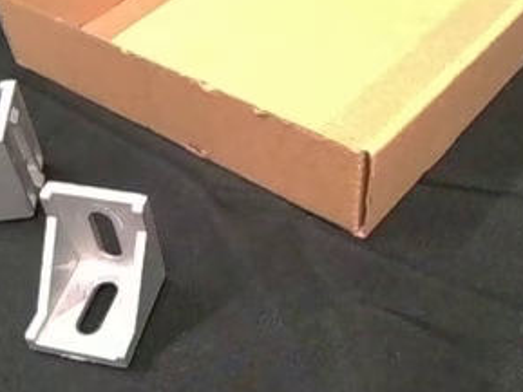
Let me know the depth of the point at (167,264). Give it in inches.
Roughly 10 in
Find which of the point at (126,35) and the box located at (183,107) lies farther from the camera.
The point at (126,35)
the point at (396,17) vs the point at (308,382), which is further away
The point at (396,17)
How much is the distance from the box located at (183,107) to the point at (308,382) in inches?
Roughly 5 in
